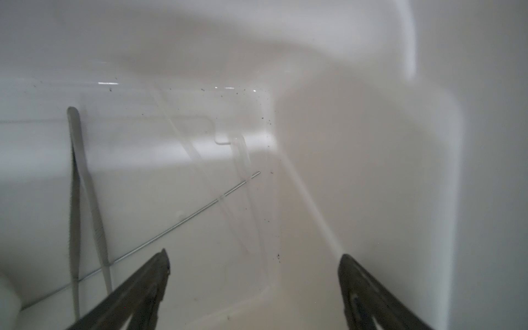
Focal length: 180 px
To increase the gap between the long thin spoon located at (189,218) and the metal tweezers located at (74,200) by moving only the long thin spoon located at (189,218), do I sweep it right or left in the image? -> Right
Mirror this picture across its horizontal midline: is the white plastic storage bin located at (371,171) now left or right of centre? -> Right
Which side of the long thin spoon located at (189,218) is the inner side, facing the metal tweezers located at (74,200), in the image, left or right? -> Left
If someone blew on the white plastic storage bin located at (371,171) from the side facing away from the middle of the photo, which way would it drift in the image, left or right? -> Left
